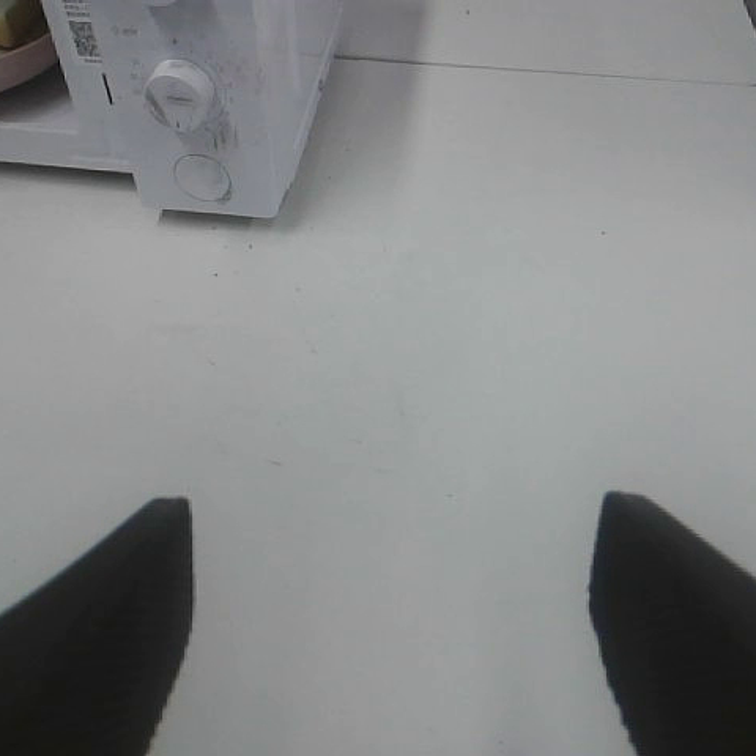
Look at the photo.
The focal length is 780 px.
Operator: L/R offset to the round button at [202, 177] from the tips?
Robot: Something like 114 millimeters left.
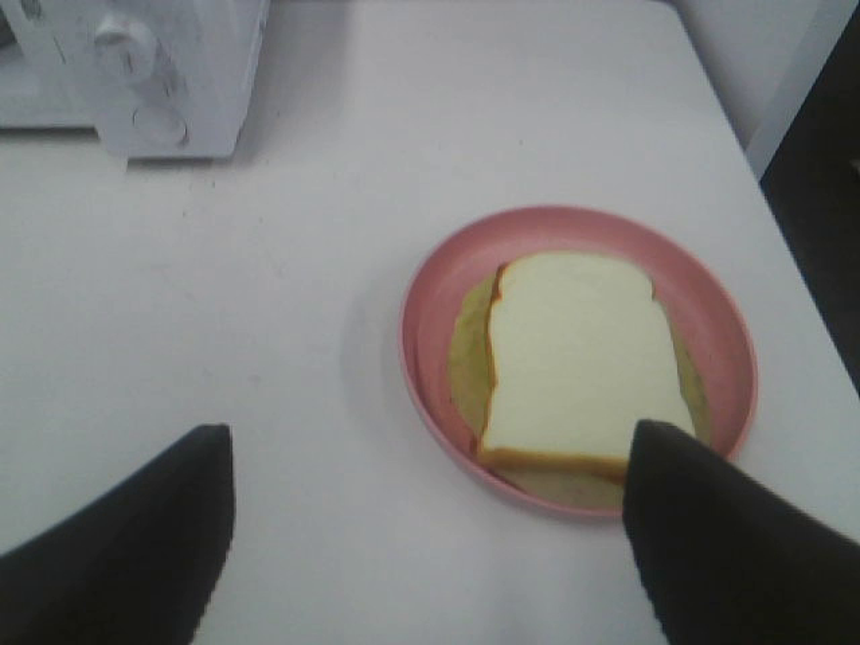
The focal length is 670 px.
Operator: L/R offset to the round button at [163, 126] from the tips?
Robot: Something like 181 millimeters left.
